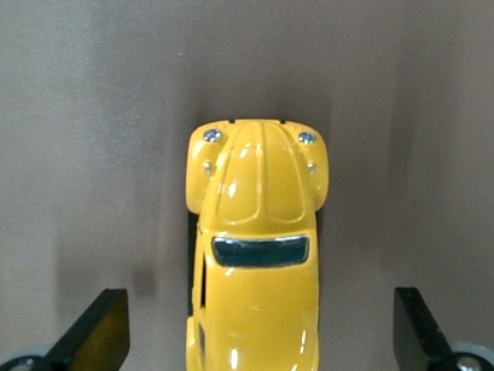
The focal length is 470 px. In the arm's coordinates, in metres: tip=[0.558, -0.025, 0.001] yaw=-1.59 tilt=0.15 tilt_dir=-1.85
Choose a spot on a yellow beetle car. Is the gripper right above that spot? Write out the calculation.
Yellow beetle car: pixel (256, 173)
Where the gripper would land: (261, 298)
Gap right in the picture ~ -0.001 m
Gap up in the picture ~ 0.049 m
Picture right, in the arm's axes = (cos(yaw), sin(yaw)) = (cos(-1.59), sin(-1.59)) = (-0.019, -1.000)
Picture up, in the arm's axes = (-sin(yaw), cos(yaw)) = (1.000, -0.019)
Move = gap right * picture right + gap up * picture up = -0.001 * (-0.019, -1.000) + 0.049 * (1.000, -0.019) = (0.049, 0.000) m
New position = tip + move = (0.558, -0.025) + (0.049, 0.000) = (0.607, -0.025) m
Length of the move = sqrt(0.049**2 + 0.000**2) = 0.049 m
Lined up (within 0.02 m)? 0.049 >= 0.02, so no
